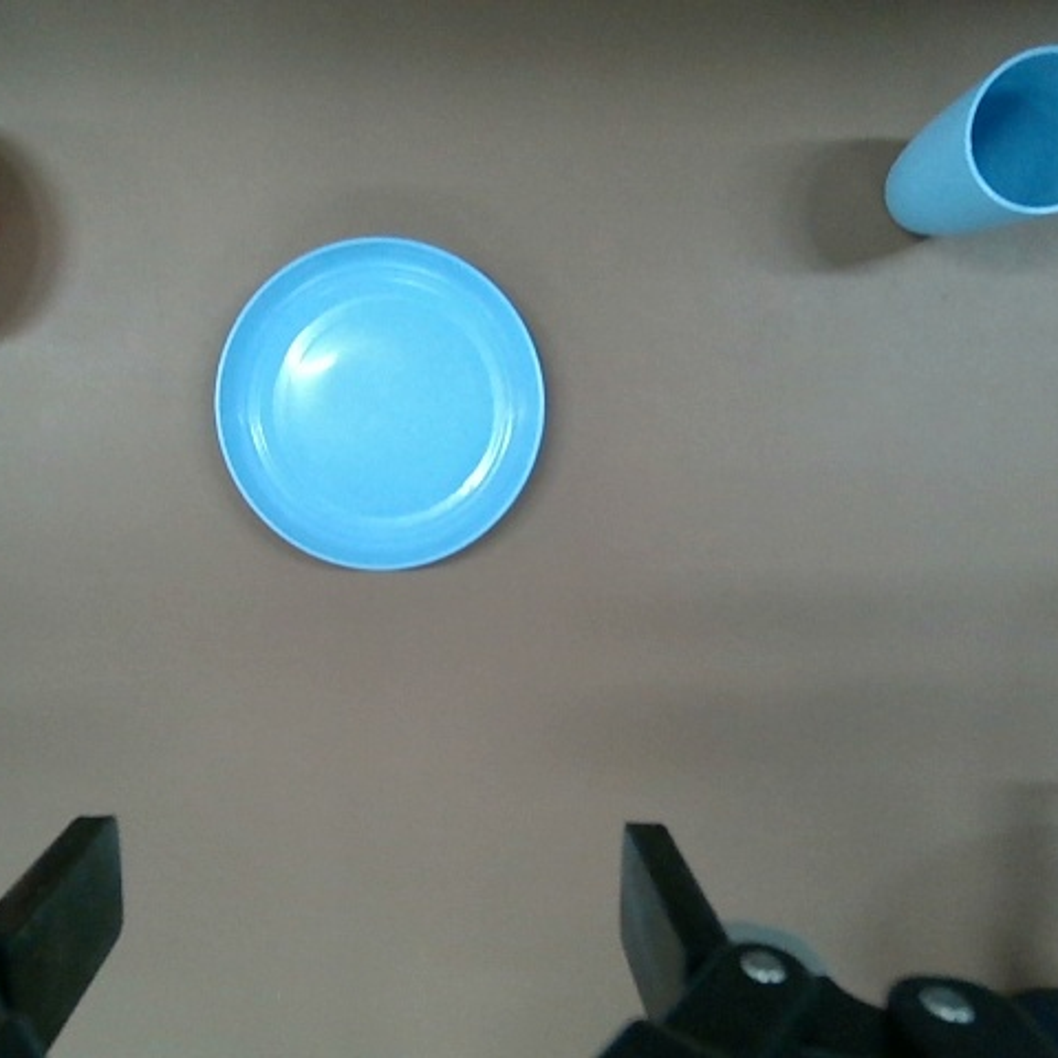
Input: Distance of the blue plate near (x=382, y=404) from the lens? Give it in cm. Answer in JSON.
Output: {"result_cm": 53.2}
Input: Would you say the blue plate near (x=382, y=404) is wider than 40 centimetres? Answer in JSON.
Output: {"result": false}
